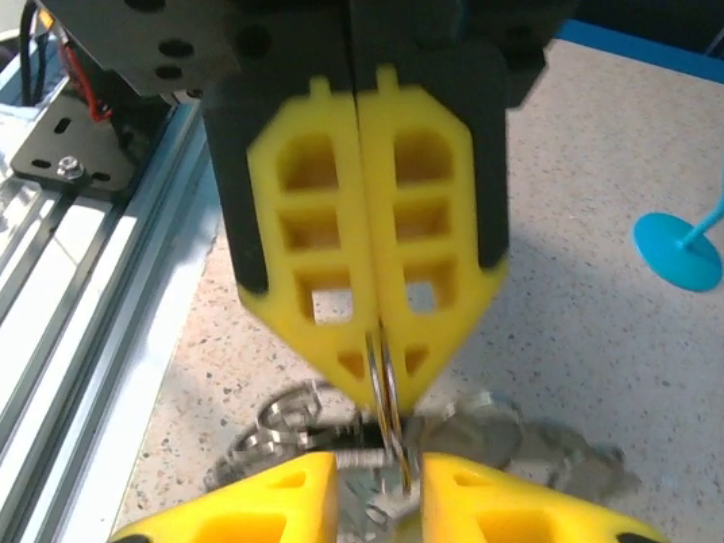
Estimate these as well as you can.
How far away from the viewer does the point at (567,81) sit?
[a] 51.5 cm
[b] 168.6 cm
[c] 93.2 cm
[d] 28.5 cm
a
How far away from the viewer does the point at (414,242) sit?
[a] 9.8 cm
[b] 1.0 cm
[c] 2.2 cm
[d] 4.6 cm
a
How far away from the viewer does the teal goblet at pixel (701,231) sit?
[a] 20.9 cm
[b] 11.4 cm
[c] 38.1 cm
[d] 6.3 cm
c
